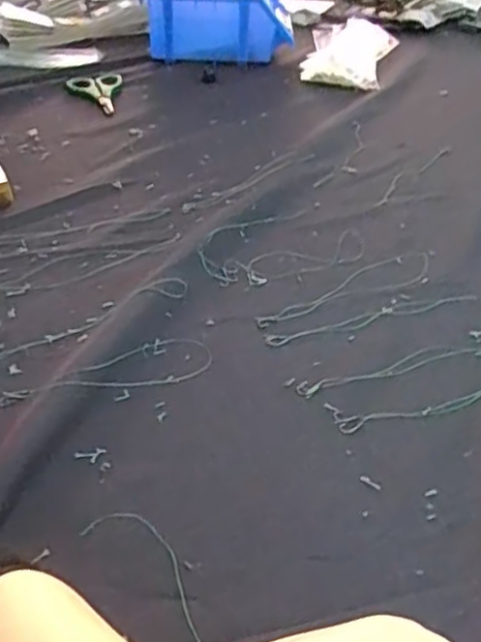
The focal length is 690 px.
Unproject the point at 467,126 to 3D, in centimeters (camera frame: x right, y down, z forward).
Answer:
(23.6, -20.1, 73.6)

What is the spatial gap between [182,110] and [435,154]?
10.27 inches

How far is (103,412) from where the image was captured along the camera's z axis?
38.6 cm

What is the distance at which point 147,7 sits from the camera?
0.816 metres

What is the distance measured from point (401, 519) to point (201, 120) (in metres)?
0.488

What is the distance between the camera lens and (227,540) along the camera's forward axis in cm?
33.1

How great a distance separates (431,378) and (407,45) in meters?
0.629

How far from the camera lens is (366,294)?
0.496 metres

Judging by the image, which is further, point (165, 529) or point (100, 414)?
point (100, 414)

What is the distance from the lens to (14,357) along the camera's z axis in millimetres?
427

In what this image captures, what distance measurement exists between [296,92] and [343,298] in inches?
15.22

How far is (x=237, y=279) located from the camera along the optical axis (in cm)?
50.1

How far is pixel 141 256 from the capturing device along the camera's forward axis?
1.713ft

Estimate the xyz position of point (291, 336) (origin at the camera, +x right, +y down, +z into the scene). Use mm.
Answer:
(34, 10, 456)

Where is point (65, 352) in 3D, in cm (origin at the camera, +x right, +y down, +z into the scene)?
(-11.0, 2.0, 43.2)

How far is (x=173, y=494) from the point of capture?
0.353 metres

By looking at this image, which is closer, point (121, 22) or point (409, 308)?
point (409, 308)

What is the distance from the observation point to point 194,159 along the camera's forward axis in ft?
2.128

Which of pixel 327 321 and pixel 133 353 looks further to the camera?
pixel 327 321

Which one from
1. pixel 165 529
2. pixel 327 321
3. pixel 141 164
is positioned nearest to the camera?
pixel 165 529

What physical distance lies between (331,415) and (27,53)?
26.01 inches

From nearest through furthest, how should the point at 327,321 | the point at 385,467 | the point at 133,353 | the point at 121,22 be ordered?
the point at 385,467
the point at 133,353
the point at 327,321
the point at 121,22

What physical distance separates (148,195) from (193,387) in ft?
0.772
